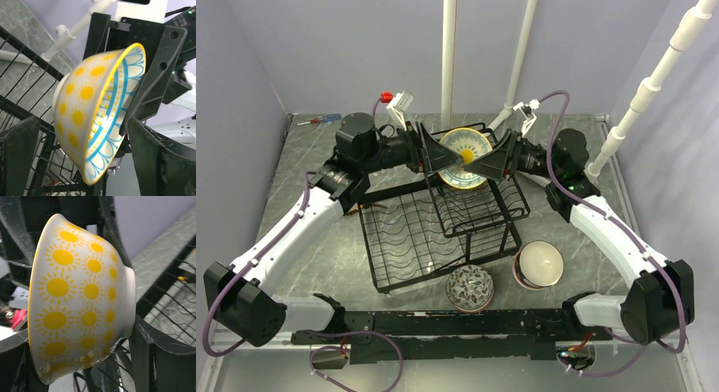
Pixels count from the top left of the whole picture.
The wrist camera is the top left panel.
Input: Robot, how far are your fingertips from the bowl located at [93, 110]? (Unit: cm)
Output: Approximately 5.2 cm.
